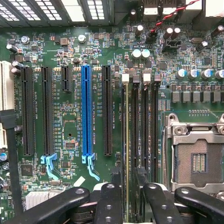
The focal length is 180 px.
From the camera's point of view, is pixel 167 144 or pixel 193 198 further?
pixel 167 144

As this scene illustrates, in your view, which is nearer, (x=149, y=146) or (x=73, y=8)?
(x=73, y=8)

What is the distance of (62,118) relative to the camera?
195 mm

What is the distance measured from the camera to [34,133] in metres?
0.196

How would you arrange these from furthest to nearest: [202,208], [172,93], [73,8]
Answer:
[172,93] → [73,8] → [202,208]

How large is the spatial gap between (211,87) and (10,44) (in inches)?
8.16

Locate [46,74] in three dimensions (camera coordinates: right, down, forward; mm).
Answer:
(-65, -37, 185)

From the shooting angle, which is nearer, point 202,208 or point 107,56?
point 202,208

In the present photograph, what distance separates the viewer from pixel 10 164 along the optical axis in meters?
0.186

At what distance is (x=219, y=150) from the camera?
0.187m

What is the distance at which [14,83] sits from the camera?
0.638 ft

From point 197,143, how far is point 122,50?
0.407ft

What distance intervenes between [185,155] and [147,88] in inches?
3.17

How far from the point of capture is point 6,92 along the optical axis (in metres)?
0.181

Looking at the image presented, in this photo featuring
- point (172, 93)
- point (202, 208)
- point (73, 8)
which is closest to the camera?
point (202, 208)

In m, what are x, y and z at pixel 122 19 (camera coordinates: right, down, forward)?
(0.010, -0.095, 0.189)

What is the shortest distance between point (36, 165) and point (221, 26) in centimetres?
23.5

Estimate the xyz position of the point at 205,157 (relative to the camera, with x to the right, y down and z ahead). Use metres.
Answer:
(0.098, 0.048, 0.189)

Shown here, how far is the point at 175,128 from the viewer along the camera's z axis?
0.185m

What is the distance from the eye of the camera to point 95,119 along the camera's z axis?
193 millimetres

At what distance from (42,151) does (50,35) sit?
122 millimetres

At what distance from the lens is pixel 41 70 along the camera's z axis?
0.187 meters

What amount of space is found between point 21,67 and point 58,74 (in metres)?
0.036
